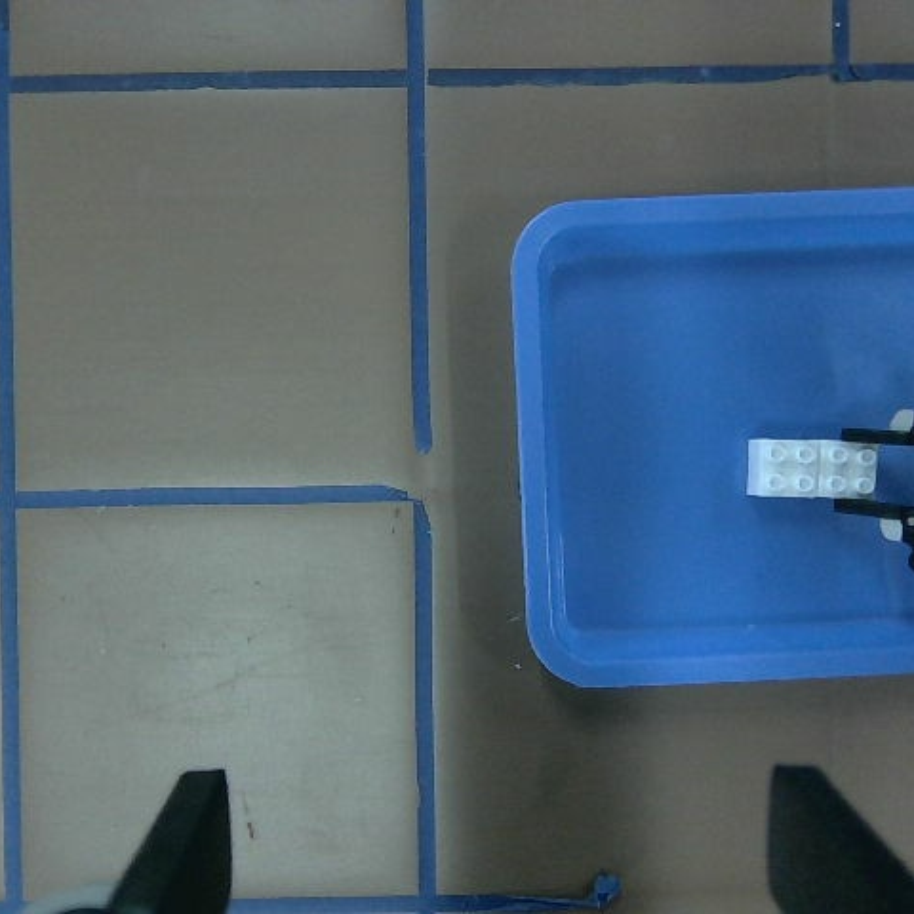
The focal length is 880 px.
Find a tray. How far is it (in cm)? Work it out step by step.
Position in the image: (690, 328)
Edges: (774, 195), (793, 676)
Size in pixels = √((793 - 774)² + (676 - 195)²) = 481 px
True size ≈ 26.2 cm
Distance = focal length × true size / size in pixels = 880 × 26.2 / 481 = 47.9 cm
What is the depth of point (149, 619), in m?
0.514
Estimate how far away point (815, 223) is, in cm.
48.8
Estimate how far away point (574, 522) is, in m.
0.512
